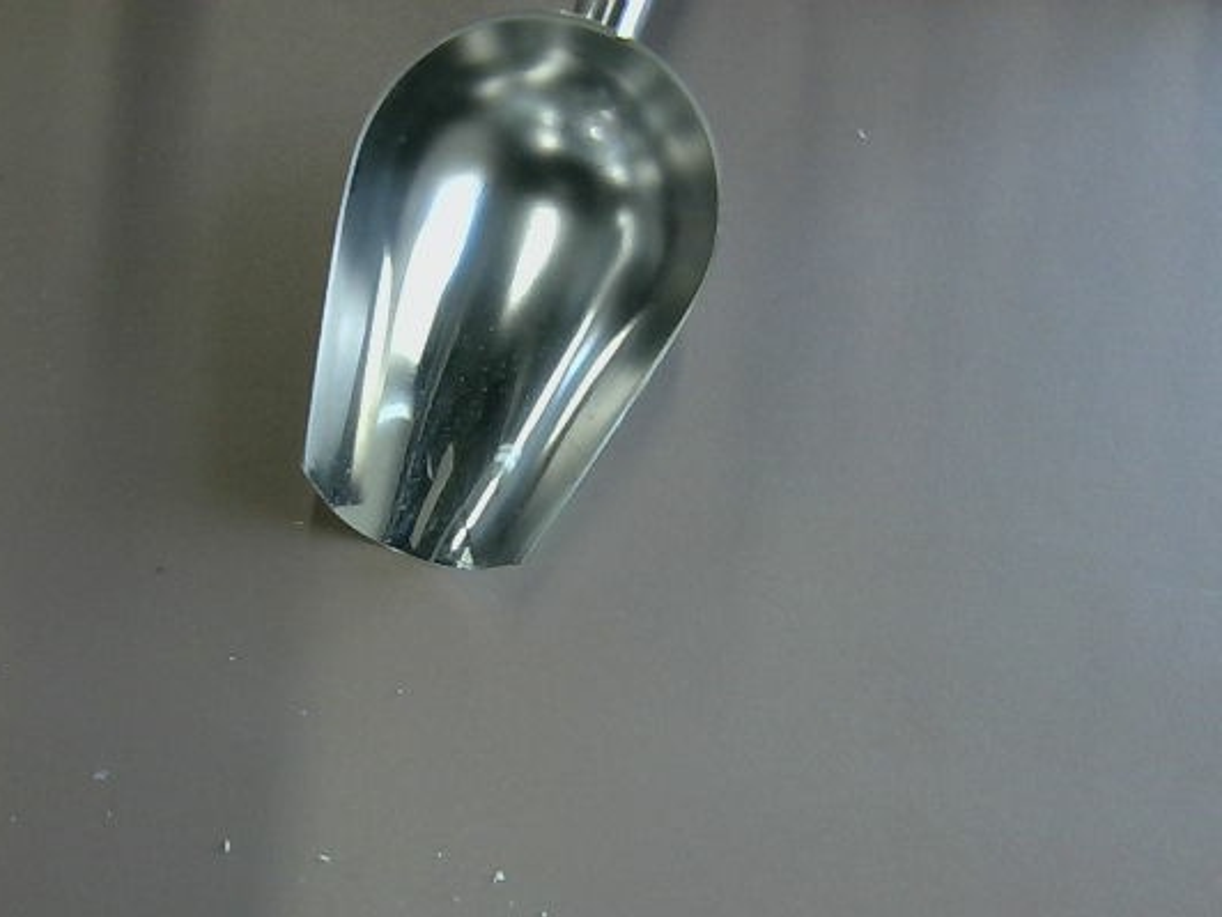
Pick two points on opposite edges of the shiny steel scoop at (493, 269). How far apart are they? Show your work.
Actual span ≈ 9.3 cm
Opposite edges: (339, 234), (683, 314)
Span in pixels = √((683 - 339)² + (314 - 234)²) = 353 px
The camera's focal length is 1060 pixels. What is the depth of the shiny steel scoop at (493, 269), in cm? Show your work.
Distance = focal length × actual span / span in pixels = 1060 × 9.3 / 353 = 27.9 cm
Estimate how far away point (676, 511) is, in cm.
31.7
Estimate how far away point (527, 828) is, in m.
0.317
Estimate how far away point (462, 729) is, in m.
0.316
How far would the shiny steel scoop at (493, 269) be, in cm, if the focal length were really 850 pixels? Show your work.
Distance = focal length × actual span / span in pixels = 850 × 9.3 / 353 = 22.4 cm
